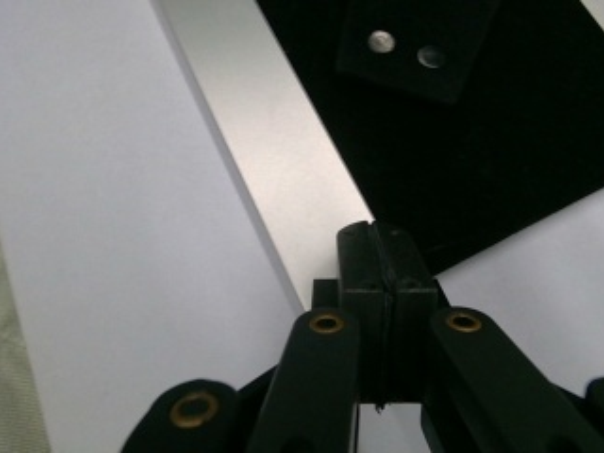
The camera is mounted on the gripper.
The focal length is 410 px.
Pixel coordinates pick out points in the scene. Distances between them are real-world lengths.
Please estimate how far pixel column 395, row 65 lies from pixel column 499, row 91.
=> 1.3 inches
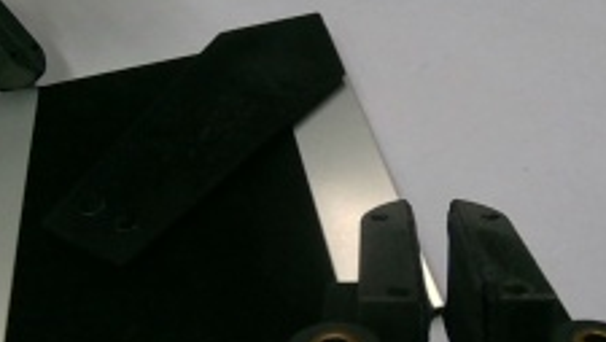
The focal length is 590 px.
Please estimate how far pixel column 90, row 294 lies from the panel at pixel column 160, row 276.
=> 0.9 inches
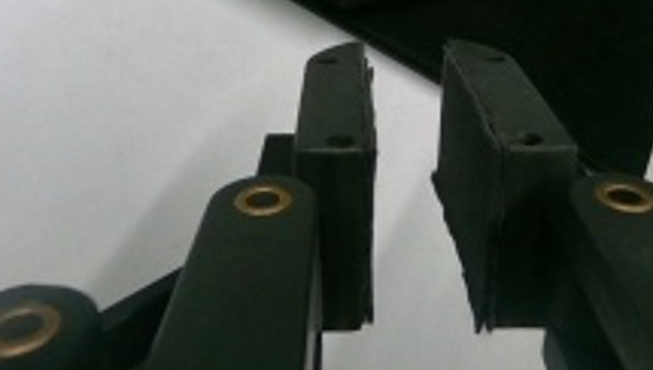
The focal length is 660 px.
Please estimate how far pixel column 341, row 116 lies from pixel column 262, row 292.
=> 1.3 inches
